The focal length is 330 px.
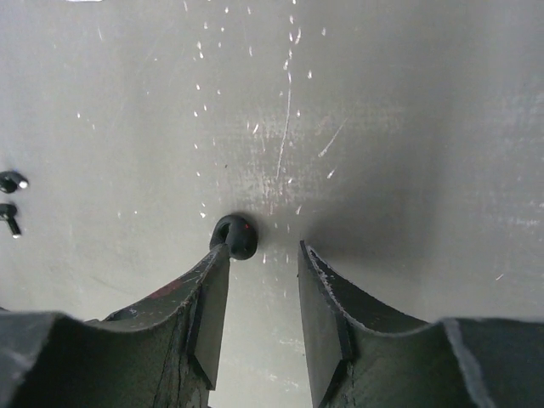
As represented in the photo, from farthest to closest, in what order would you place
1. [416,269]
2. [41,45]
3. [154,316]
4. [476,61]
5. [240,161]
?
[41,45] > [240,161] > [416,269] > [476,61] > [154,316]

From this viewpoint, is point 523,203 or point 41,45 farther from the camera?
point 41,45

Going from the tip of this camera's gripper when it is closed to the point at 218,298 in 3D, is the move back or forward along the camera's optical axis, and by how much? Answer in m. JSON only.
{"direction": "back", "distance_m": 0.042}

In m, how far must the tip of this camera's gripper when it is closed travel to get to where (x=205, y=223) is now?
0.04

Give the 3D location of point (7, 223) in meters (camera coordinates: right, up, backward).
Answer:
(-0.232, -0.015, -0.289)

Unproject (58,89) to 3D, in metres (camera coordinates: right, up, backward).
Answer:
(-0.140, 0.077, -0.216)

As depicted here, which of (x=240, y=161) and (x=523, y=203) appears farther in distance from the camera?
(x=240, y=161)

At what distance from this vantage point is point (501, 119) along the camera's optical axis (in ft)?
0.34

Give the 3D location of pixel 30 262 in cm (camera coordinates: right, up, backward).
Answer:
(-22.0, -5.0, -29.9)

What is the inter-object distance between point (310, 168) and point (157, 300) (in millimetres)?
83

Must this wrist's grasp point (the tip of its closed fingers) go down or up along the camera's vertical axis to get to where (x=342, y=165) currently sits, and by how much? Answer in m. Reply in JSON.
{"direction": "up", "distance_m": 0.037}

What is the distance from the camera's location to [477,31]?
103mm

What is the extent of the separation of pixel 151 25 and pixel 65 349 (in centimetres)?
17.4

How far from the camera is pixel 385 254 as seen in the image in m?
0.13

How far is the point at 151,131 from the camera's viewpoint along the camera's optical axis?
18.2 centimetres

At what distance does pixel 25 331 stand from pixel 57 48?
23.3 centimetres

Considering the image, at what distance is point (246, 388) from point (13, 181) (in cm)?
24.5

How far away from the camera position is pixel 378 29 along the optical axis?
0.12 meters

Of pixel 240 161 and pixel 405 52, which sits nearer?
pixel 405 52

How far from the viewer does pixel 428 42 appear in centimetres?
10.9

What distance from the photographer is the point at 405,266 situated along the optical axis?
13.2 centimetres

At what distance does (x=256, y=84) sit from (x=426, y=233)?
92 mm

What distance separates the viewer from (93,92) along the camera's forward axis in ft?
0.65

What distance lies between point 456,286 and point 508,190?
3.9 centimetres

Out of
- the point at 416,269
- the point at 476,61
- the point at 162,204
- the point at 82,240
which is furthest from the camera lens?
the point at 82,240

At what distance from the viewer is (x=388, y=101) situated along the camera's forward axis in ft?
0.39

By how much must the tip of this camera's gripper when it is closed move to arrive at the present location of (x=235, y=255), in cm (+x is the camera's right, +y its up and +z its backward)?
(-1.4, -0.3, -1.2)
